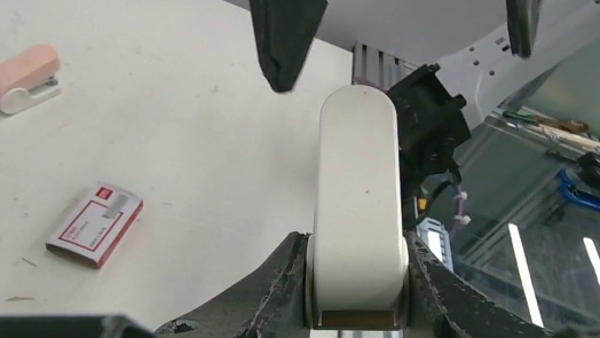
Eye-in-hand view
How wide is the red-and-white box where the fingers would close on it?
4.2 cm or so.

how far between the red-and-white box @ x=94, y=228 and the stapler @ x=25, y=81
I'd say 15.3 cm.

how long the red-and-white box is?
It's 6.8 cm long.

